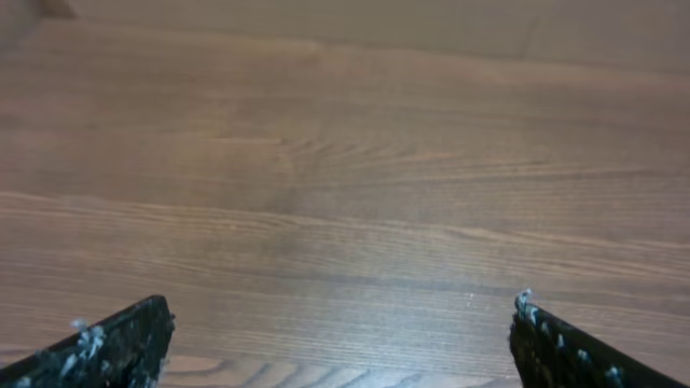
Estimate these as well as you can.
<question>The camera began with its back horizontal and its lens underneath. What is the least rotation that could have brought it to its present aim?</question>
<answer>36°.</answer>
